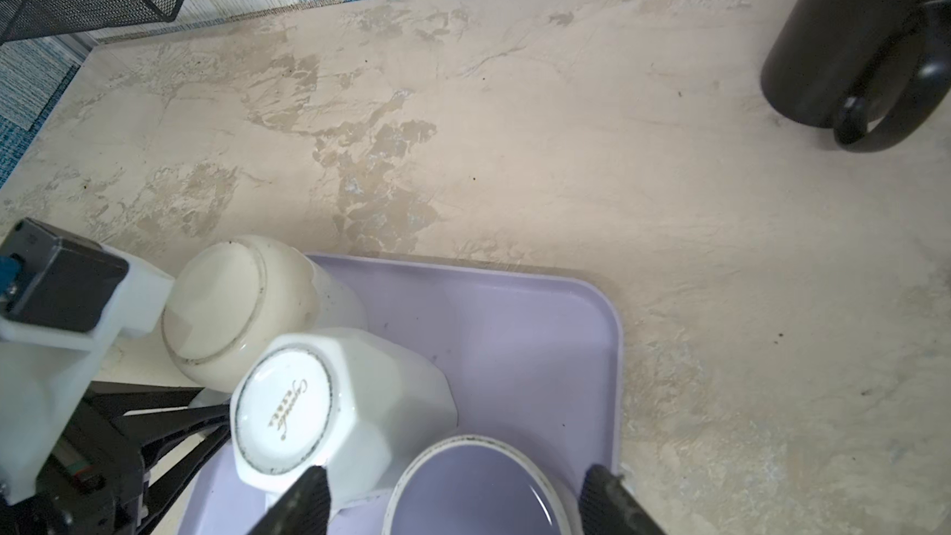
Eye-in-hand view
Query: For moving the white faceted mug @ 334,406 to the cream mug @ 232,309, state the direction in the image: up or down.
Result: Up.
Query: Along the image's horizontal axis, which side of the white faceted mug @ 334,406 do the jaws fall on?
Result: Right.
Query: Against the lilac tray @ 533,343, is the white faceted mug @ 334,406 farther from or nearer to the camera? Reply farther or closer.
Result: Closer.
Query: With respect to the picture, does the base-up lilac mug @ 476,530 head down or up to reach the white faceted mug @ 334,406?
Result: Up.
